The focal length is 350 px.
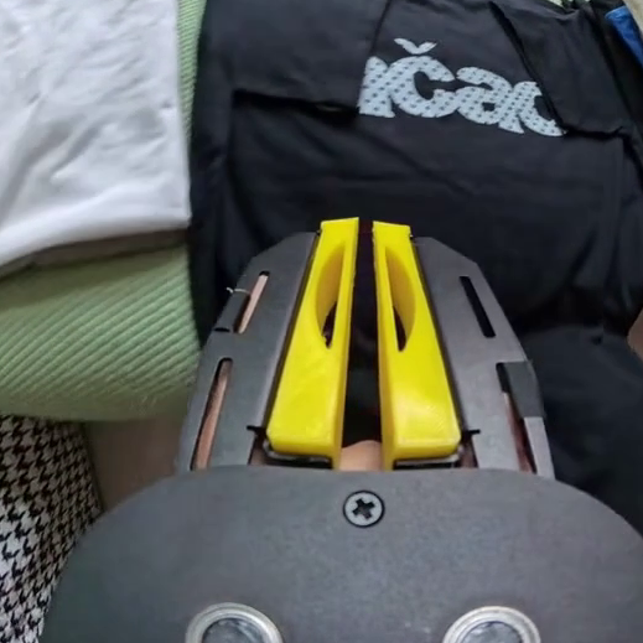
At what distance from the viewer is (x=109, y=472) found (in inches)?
23.02

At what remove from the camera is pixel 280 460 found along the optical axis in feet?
0.233

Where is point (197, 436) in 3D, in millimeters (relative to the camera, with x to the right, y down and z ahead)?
(-26, 25, 72)

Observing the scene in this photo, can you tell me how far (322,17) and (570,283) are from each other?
31.9 centimetres

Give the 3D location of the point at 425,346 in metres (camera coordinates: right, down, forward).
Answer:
(0.025, 0.006, 0.081)

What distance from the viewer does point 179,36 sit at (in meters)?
0.206

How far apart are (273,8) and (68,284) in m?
0.277

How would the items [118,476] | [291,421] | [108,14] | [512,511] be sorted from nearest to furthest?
[512,511] → [291,421] → [108,14] → [118,476]

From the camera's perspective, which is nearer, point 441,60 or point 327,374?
point 327,374

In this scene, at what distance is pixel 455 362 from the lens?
0.077 meters

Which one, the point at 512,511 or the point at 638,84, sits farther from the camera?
the point at 638,84

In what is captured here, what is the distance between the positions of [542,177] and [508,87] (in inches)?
4.16

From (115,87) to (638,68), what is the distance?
547 mm

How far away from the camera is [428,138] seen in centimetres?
23.6

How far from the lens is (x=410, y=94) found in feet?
0.785

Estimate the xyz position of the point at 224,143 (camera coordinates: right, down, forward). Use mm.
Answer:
(-65, -111, 200)

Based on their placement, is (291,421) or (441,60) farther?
(441,60)

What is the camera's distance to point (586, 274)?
23.7 cm

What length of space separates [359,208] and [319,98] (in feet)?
0.306

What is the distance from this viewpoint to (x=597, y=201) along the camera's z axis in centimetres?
24.1

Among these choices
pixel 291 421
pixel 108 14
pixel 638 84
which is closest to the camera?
pixel 291 421

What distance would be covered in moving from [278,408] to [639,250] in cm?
35.8

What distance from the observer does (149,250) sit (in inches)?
8.46
